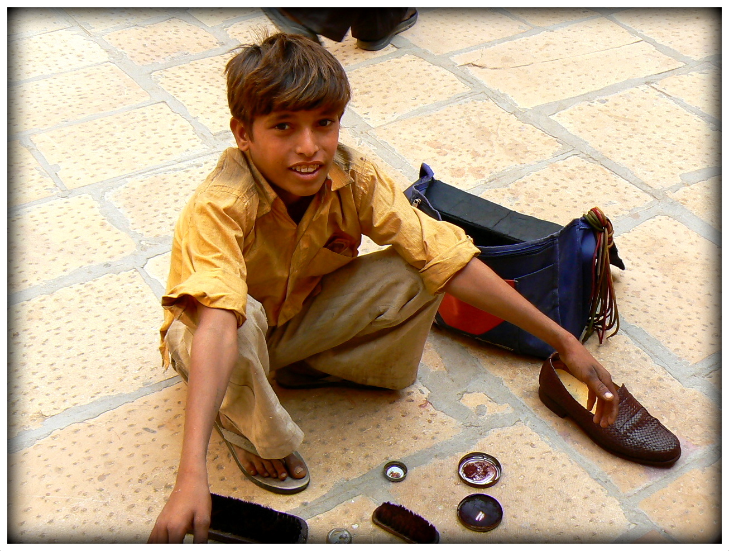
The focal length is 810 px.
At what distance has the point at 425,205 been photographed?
7.92ft

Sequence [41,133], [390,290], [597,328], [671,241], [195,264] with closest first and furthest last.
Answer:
[195,264]
[390,290]
[597,328]
[671,241]
[41,133]

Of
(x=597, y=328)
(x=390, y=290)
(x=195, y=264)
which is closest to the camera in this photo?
(x=195, y=264)

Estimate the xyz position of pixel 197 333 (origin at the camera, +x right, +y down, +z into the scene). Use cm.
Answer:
(-34, 12, 164)

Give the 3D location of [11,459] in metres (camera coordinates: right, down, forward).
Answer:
(-0.92, 0.48, 2.10)

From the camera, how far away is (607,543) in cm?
192

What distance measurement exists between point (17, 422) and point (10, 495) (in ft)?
0.82

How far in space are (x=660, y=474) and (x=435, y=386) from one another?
2.13ft

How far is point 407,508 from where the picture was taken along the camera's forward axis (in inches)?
78.1

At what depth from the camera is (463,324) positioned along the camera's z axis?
247cm

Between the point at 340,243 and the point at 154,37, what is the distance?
254 cm

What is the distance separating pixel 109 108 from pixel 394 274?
2.10m

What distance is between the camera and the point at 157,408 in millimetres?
2258

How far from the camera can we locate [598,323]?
8.09 feet

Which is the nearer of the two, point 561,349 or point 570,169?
point 561,349

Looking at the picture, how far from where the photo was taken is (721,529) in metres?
1.98

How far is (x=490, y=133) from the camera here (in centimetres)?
348

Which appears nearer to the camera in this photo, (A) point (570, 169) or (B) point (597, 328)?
(B) point (597, 328)

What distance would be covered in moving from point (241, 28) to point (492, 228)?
232cm

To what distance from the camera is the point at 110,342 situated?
2.47 metres

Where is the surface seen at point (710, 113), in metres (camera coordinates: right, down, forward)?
(1.55, -0.73, 3.61)

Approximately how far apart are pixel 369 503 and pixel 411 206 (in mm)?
747

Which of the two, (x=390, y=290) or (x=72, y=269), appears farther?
(x=72, y=269)
